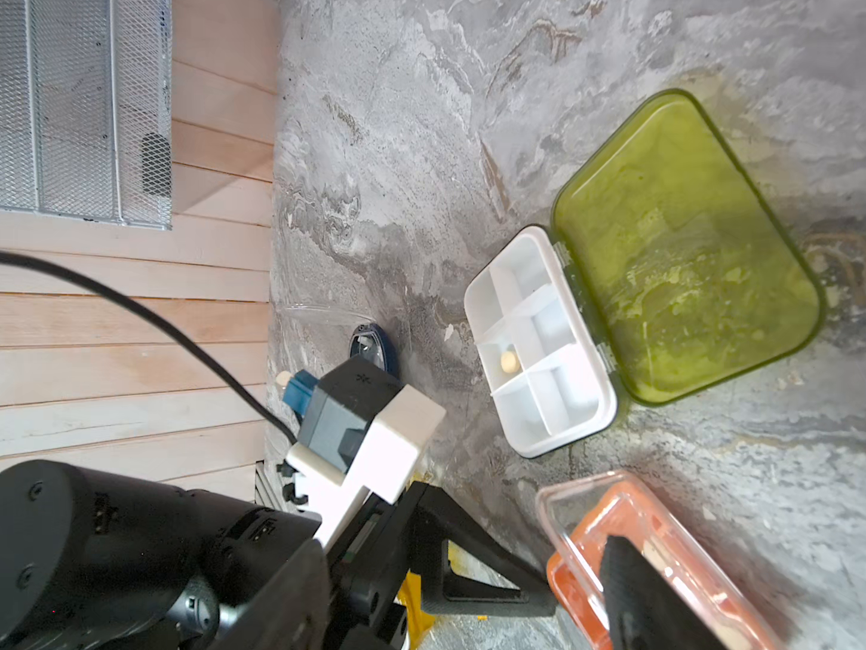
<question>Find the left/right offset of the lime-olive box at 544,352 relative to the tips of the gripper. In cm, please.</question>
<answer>Right: 3.3 cm.</answer>
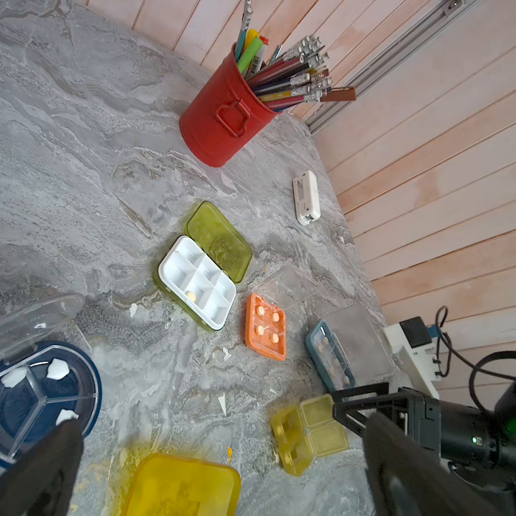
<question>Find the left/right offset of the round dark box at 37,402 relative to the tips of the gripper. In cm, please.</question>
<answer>Left: 12.1 cm.</answer>
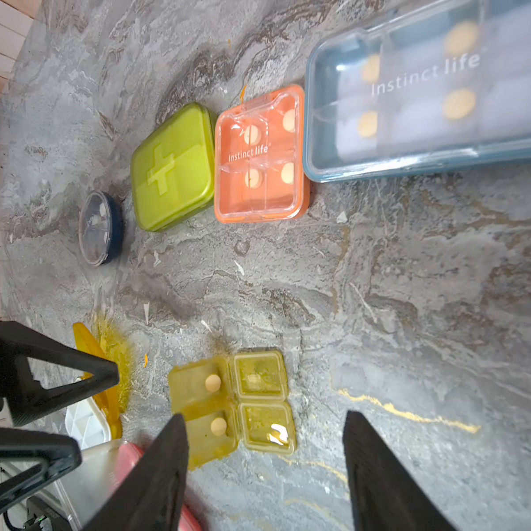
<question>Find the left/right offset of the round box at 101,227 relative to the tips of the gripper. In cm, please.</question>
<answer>Left: 17.5 cm.</answer>
